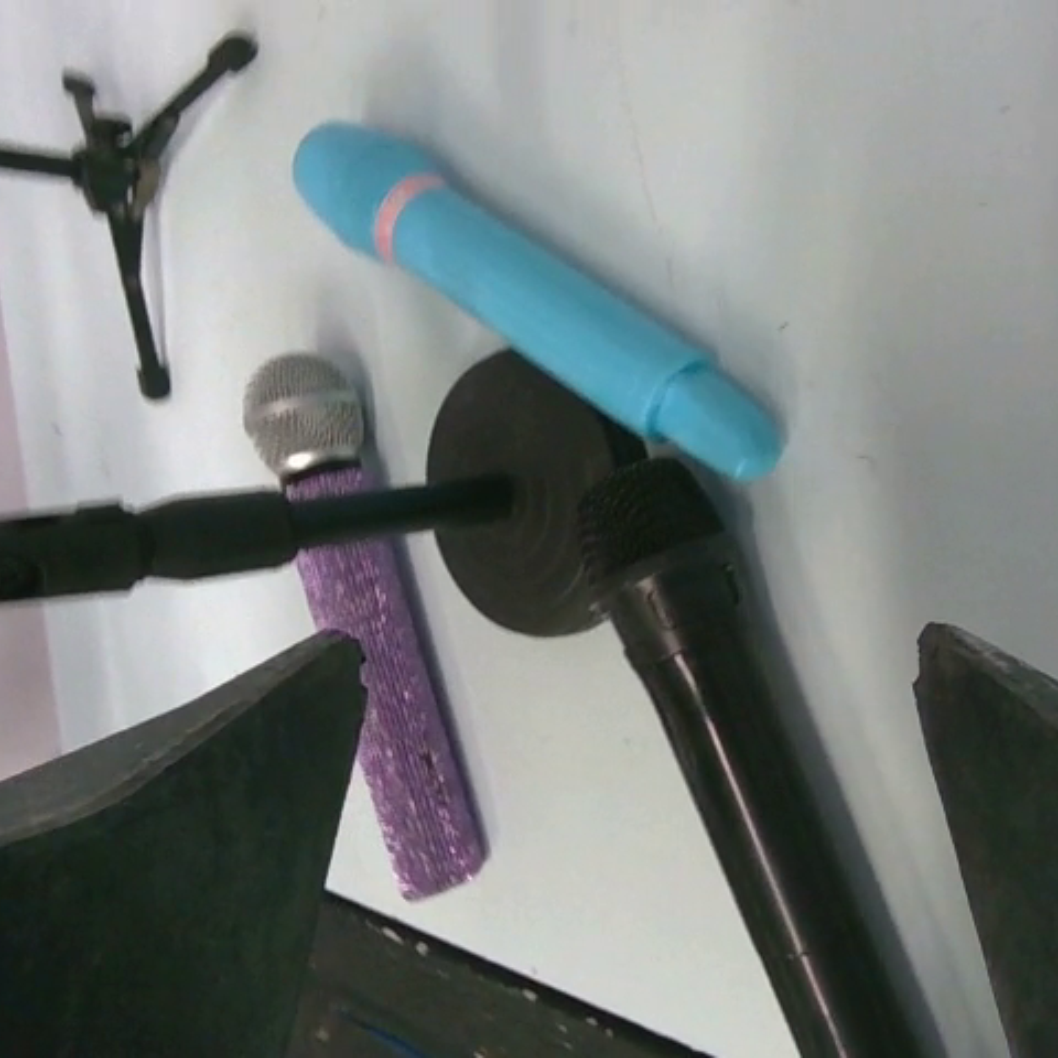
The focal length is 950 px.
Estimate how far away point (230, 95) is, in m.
0.478
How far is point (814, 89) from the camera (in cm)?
27.0
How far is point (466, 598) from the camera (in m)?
0.375
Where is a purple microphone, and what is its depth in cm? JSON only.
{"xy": [300, 395], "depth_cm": 40.1}
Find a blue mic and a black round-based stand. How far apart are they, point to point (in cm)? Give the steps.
Blue mic: pixel (378, 192), depth ≈ 34.4 cm
Black round-based stand: pixel (521, 430), depth ≈ 34.0 cm
Gap across the image ≈ 10.2 cm
Depth gap = 34.4 - 34.0 = 0.4 cm
Distance = sqrt(gap across the image^2 + depth gap^2) = sqrt(10.2^2 + 0.4^2) = 10.2 cm
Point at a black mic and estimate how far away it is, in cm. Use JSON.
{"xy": [657, 545], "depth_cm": 27.7}
